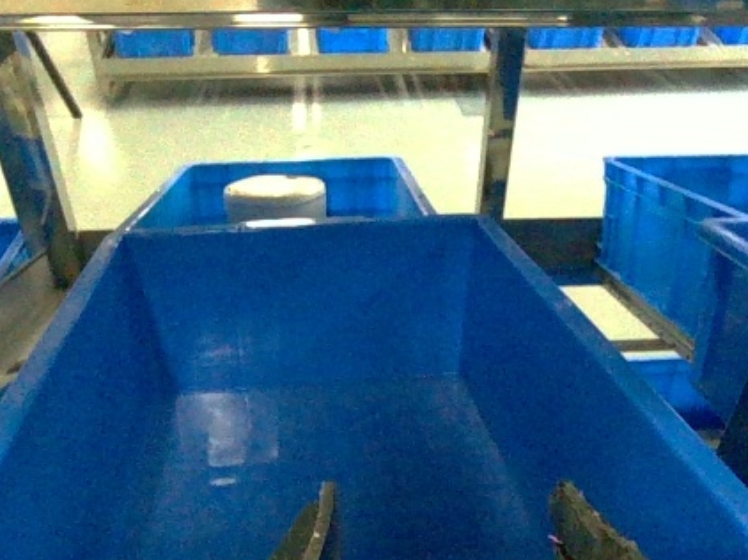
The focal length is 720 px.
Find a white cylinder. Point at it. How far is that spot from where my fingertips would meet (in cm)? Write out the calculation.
Where the fingertips would meet: at (440, 530), depth: about 10.0 cm
White cylinder: at (263, 197), depth: about 96.8 cm
Ahead = object depth - fingertip depth = 96.8 - 10.0 = 86.8 cm
Right of the fingertips: about -16.4 cm
Down from the fingertips: about -25.4 cm
Straight-line distance = sqrt(ahead^2 + right^2 + down^2) = sqrt(86.8^2 + (-16.4)^2 + (-25.4)^2) = 91.9 cm
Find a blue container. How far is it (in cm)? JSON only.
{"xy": [270, 362], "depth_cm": 72.5}
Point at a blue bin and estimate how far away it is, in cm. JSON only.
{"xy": [660, 197], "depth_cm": 91.5}
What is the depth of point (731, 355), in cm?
67.5
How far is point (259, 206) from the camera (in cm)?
96.6
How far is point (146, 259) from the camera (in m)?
0.657
